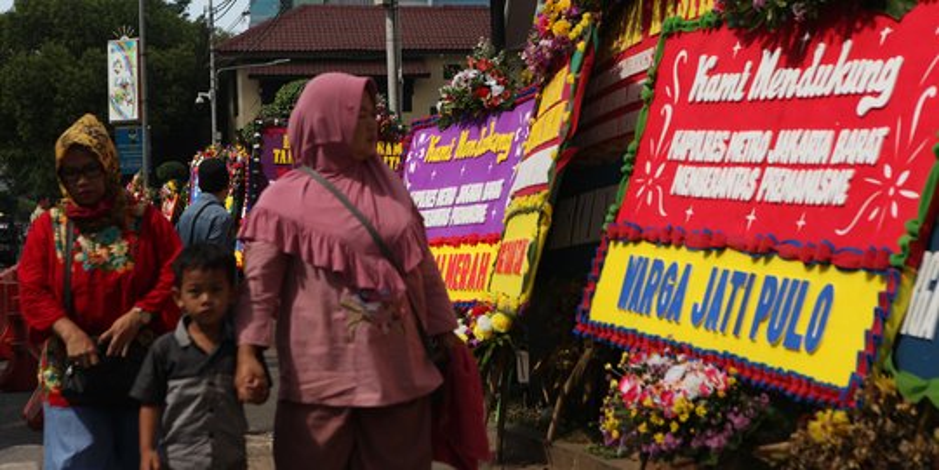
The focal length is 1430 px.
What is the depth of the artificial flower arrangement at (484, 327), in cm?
772.3
